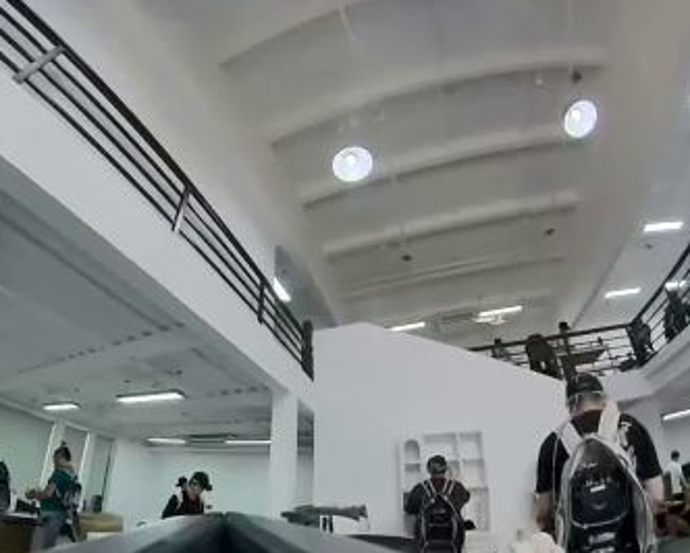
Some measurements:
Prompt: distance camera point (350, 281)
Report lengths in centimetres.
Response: 858.2 cm

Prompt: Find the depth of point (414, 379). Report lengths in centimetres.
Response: 438.7 cm

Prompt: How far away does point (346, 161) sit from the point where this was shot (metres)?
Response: 4.590 m

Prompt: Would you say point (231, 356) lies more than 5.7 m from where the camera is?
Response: no

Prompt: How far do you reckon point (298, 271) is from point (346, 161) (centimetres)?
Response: 233.9 cm

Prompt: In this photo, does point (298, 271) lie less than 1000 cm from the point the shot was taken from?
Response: yes

